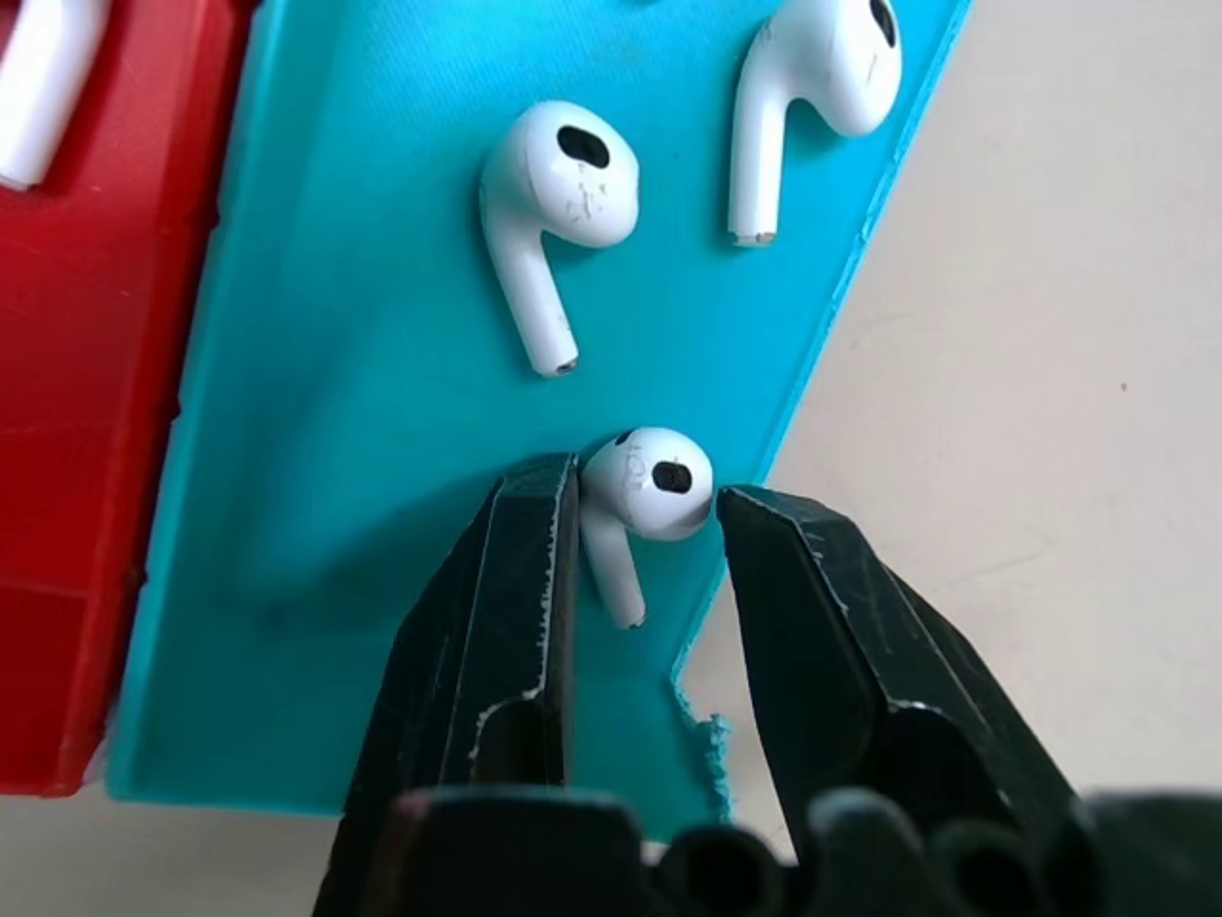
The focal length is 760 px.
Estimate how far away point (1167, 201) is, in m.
0.115
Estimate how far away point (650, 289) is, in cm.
9.6
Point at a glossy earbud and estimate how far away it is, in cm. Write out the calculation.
Position in the image: (644, 486)
Opposite edges: (592, 575), (683, 434)
Size in the image = sqrt((683 - 592)**2 + (575 - 434)**2) = 168 px
True size ~ 2.2 cm
Depth = focal length * true size / size in the image = 760 * 2.2 / 168 = 10.0 cm
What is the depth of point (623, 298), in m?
0.095
